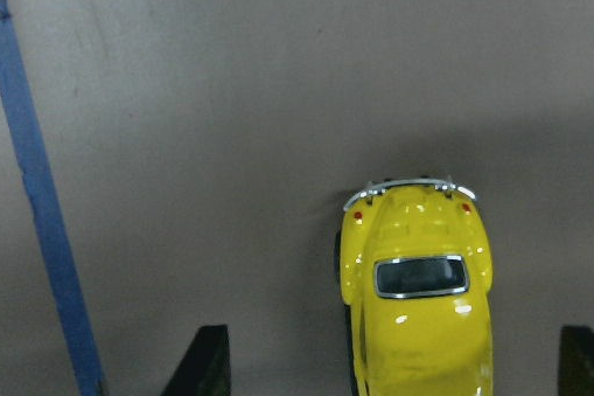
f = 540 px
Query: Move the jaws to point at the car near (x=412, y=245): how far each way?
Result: right 6mm / up 29mm
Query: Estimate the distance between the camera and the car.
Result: 155mm
